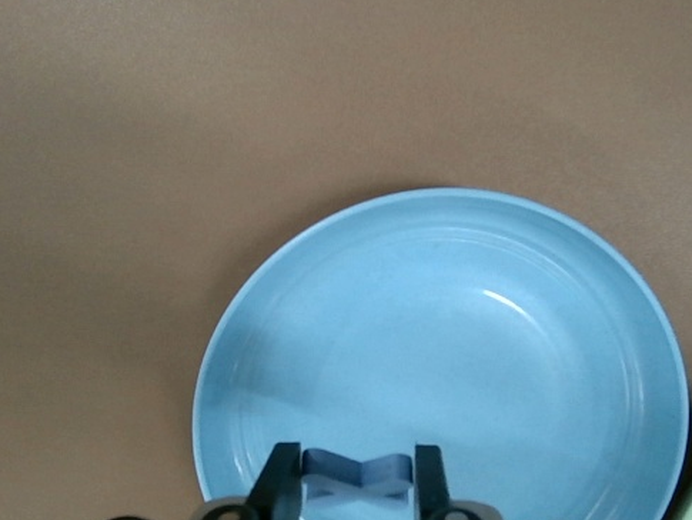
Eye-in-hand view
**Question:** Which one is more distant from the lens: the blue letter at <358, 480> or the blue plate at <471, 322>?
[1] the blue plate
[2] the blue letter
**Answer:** 1

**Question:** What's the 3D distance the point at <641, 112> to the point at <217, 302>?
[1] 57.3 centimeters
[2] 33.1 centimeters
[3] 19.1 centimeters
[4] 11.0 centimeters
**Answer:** 3

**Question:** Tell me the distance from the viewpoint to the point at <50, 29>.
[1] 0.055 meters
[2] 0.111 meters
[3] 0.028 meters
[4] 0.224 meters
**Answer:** 4

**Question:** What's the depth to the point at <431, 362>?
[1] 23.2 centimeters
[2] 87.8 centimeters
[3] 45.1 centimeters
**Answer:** 1

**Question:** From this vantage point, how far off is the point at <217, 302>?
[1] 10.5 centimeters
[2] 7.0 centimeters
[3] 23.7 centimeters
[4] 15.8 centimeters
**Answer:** 3

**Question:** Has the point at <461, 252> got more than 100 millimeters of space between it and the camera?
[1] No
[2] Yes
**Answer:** 2

